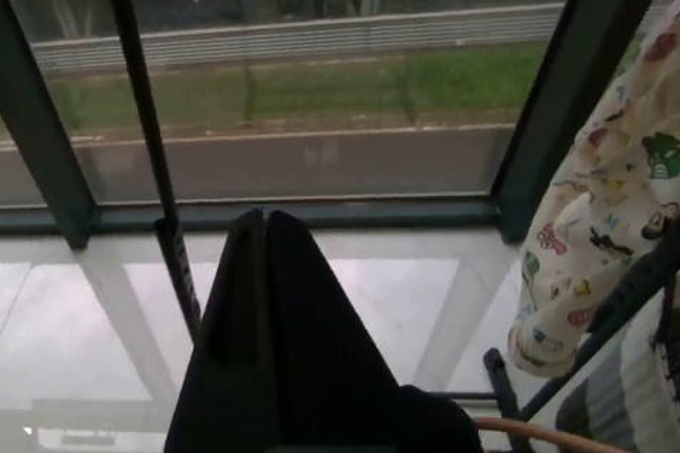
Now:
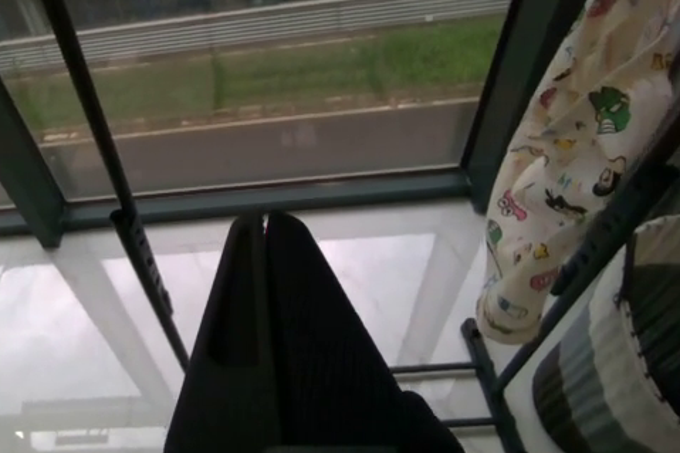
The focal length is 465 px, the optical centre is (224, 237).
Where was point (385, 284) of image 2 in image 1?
[408, 307]
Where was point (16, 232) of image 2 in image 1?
[46, 231]
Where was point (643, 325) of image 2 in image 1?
[674, 370]
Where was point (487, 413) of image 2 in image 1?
[507, 446]
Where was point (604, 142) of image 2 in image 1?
[656, 187]
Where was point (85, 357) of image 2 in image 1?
[106, 358]
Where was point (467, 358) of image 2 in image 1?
[488, 388]
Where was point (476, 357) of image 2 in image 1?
[498, 387]
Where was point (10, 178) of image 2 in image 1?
[45, 178]
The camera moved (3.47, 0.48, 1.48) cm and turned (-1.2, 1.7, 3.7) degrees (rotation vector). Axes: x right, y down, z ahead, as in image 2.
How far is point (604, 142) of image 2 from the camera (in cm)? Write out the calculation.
Match in image 1: (656, 187)
Lens distortion: small
Corrected for the turn = (656, 187) rotated by (1.2, -1.7, -3.7) degrees = (628, 152)
Parallax in x = 628 - 604 = 24 px
Pixels from centre = 628 - 224 = 404 px
Depth = (focal length · move right - pixels from centre · move ahead) / parallax = (465 · 3.47 - 404 · 1.48) / 24 = (1613.55 - 597.92) / 24 = 1015.63 / 24 = 42.3 cm
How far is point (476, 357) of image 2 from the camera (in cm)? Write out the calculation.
Match in image 1: (498, 387)
Lens distortion: small
Corrected for the turn = (498, 387) rotated by (1.2, -1.7, -3.7) degrees = (487, 357)
Parallax in x = 487 - 476 = 11 px
Pixels from centre = 487 - 224 = 263 px
Depth = (focal length · move right - pixels from centre · move ahead) / parallax = (465 · 3.47 - 263 · 1.48) / 11 = (1613.55 - 389.24) / 11 = 1224.31 / 11 = 111.3 cm
